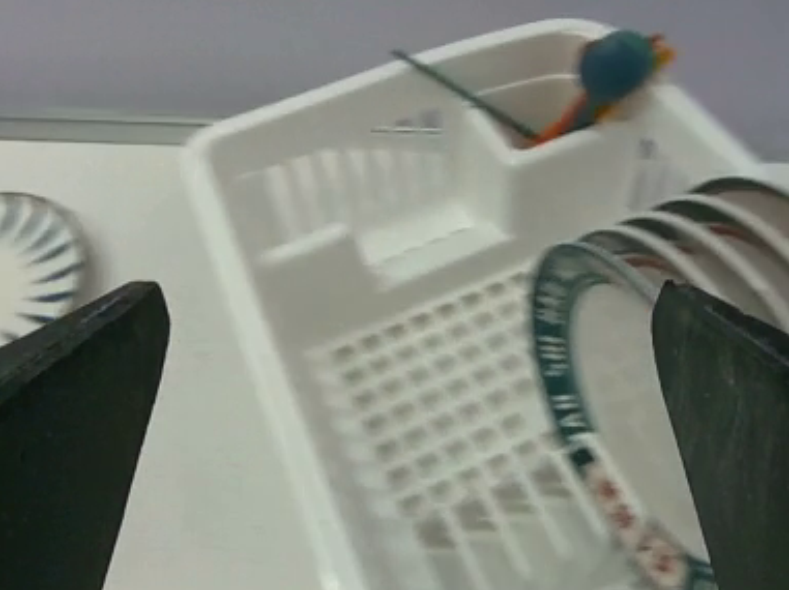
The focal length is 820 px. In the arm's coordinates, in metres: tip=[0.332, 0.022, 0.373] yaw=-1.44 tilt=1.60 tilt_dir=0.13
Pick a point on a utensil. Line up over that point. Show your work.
Utensil: at (620, 67)
Going straight down, the gripper lands: below the picture
Error right in the picture ≈ 0.115 m
Error up in the picture ≈ 0.315 m
Picture right, in the arm's axes = (cos(yaw), sin(yaw)) = (cos(-1.44), sin(-1.44)) = (0.130, -0.991)
Picture up, in the arm's axes = (-sin(yaw), cos(yaw)) = (0.991, 0.130)
Move = error right · picture right + error up · picture up = 0.115 · (0.130, -0.991) + 0.315 · (0.991, 0.130) = (0.327, -0.073) m
Goal = tip + move = (0.332, 0.022) + (0.327, -0.073) = (0.659, -0.051) m
Length of the move = √(0.327² + (-0.073)²) = 0.335 m
Lined up before moving (within 0.02 m)? 0.335 ≥ 0.02, so no
